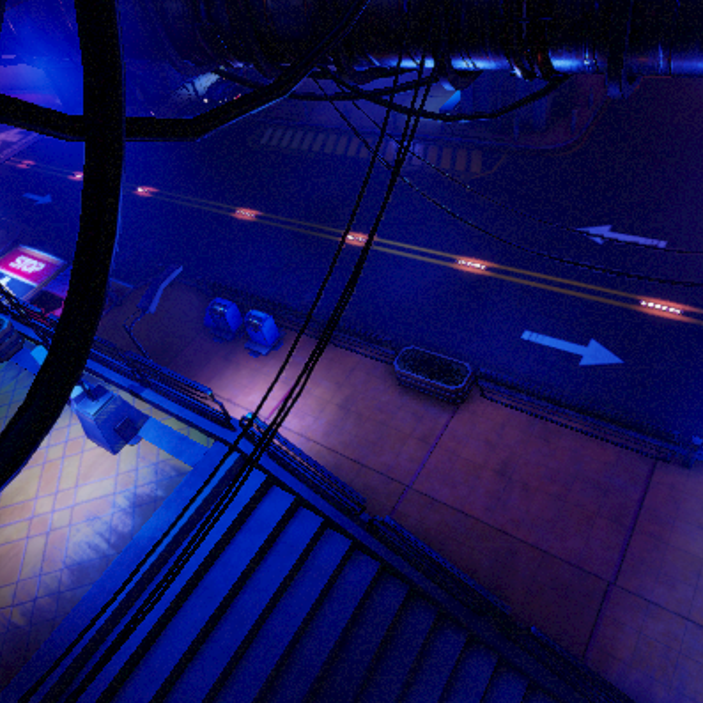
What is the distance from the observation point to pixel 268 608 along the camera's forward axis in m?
10.6

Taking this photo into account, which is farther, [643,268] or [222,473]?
[643,268]

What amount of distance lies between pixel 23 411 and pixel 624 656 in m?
12.7

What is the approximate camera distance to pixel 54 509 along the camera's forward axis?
11.4 m

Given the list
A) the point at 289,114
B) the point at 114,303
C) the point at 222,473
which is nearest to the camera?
the point at 222,473

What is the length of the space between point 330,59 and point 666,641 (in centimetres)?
1251

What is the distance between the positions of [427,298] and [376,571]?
1092 centimetres

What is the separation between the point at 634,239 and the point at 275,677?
17.7 metres

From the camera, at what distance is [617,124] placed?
2502 cm

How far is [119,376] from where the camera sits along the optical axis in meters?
13.2

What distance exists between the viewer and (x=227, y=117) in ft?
11.8

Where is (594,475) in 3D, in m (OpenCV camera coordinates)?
(5.96, 3.03, 14.33)

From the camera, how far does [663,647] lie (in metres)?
11.7

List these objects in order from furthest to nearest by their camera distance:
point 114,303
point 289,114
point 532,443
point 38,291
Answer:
point 289,114
point 38,291
point 114,303
point 532,443

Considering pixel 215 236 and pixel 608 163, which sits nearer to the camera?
pixel 608 163

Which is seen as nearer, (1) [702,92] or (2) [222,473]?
(2) [222,473]

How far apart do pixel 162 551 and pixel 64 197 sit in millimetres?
27566

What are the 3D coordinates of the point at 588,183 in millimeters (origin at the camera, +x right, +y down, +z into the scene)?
(9361, -6702, 22605)

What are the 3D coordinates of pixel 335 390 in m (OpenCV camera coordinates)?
(-0.53, 1.19, 17.73)

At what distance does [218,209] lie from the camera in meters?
27.0

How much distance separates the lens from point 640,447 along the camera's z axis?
14606 millimetres

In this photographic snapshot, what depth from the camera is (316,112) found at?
31.7 m

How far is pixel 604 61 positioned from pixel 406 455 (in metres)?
11.4
